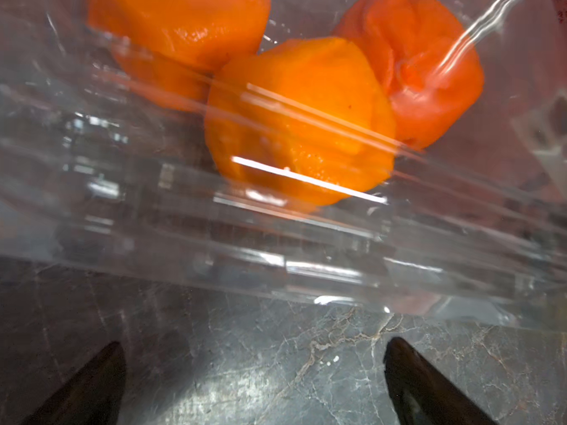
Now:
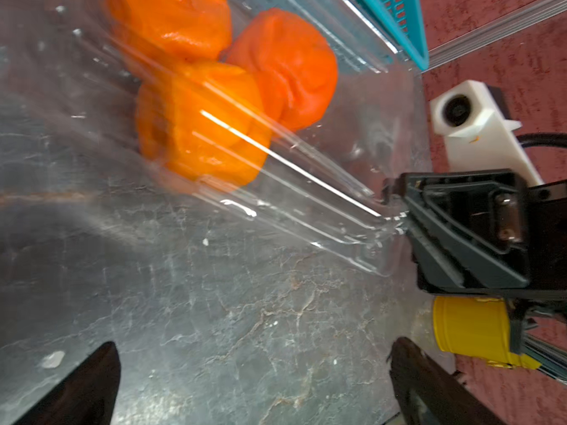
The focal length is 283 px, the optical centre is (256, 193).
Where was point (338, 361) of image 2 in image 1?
hidden
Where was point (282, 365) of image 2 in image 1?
[352, 419]
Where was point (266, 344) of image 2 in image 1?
[324, 393]
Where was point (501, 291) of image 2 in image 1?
moved
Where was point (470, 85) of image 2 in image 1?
moved
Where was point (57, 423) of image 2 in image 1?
on the gripper
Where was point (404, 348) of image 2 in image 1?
on the gripper
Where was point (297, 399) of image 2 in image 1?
out of view
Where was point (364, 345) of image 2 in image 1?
[485, 365]
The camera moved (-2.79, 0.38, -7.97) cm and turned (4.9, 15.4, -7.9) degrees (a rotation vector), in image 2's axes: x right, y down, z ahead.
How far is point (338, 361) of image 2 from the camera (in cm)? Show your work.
Same point in image 1: hidden, so can't triangulate
Depth ≈ 29.6 cm
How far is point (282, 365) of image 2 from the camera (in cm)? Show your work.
Same point in image 1: (352, 419)
Lens distortion: small, but non-square pixels can throw off triangulation
Depth ≈ 23.9 cm
